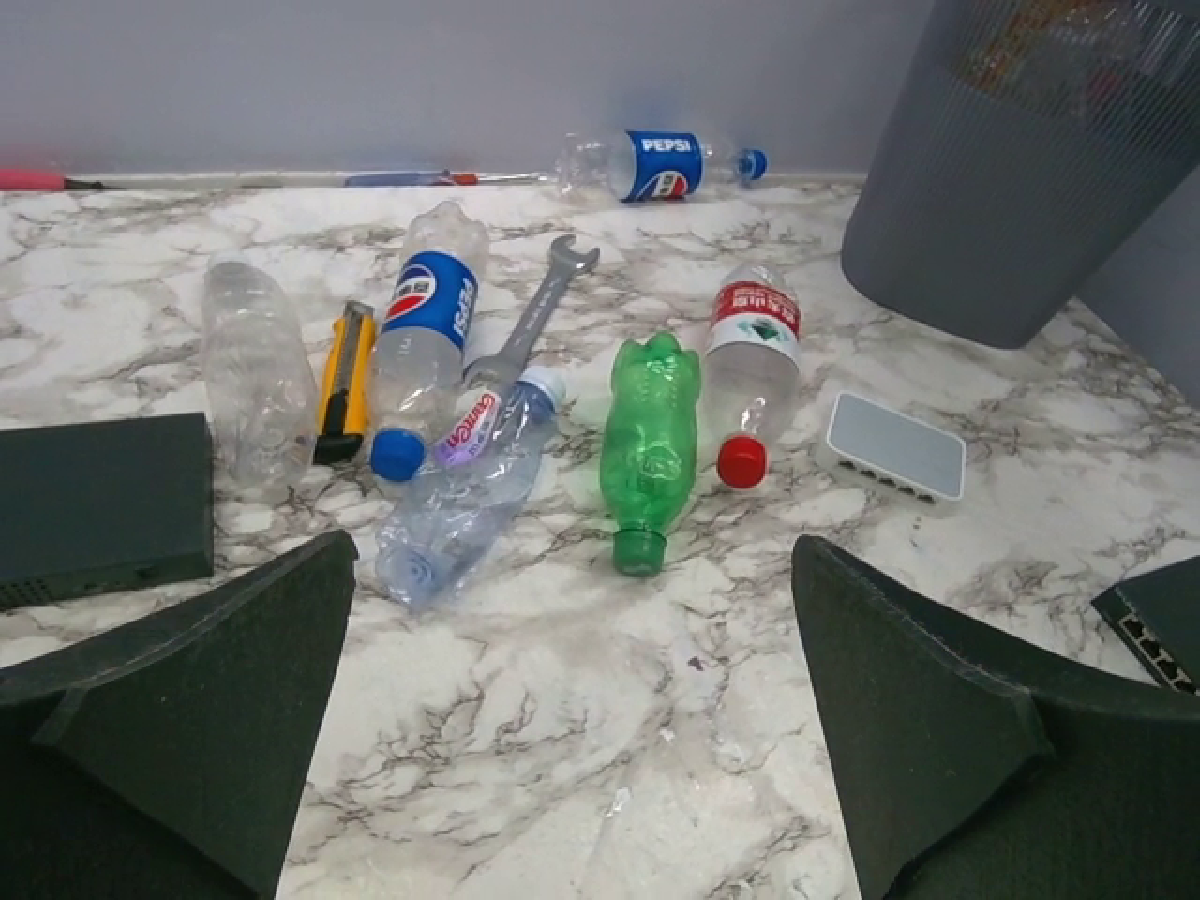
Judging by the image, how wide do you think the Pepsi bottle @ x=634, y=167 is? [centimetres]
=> I'd say 6 centimetres.
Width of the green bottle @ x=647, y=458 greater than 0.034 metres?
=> yes
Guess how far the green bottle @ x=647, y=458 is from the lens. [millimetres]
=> Depth: 440 millimetres.
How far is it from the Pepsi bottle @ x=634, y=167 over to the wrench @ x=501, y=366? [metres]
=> Around 0.28 metres.
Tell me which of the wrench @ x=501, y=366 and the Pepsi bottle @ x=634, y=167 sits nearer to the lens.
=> I'd say the wrench.
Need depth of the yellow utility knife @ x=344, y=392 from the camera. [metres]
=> Roughly 0.47 metres.
